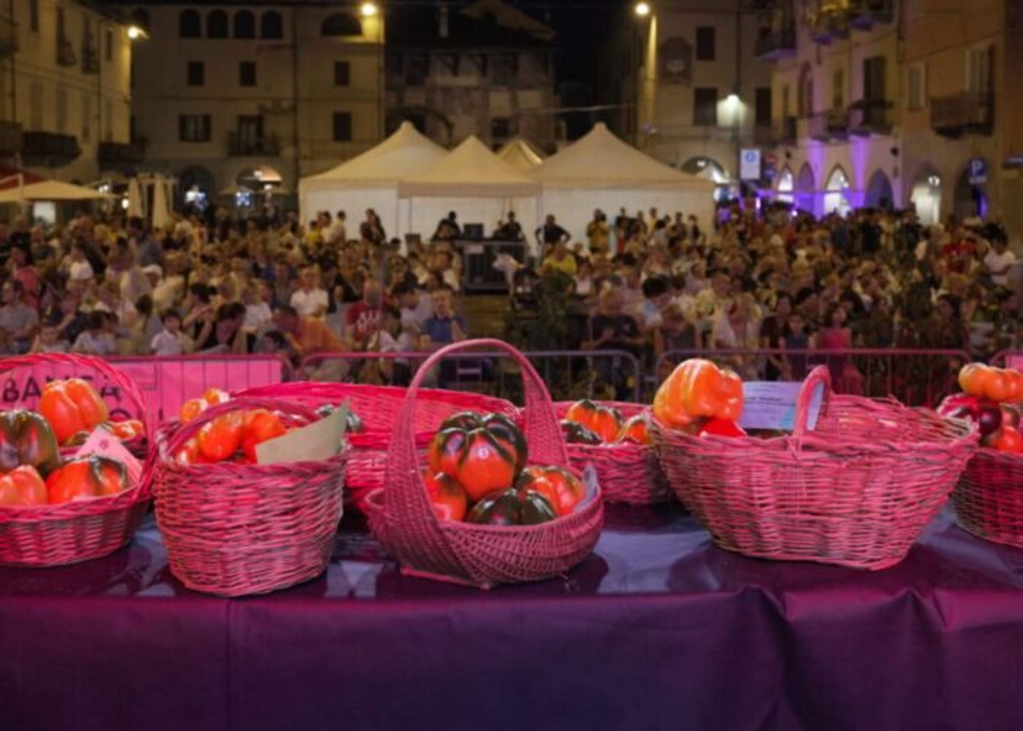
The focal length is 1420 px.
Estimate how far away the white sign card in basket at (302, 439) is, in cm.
333.2
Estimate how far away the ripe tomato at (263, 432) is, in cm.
344.7
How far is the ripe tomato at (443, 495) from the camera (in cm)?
339.5
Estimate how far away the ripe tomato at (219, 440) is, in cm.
344.3
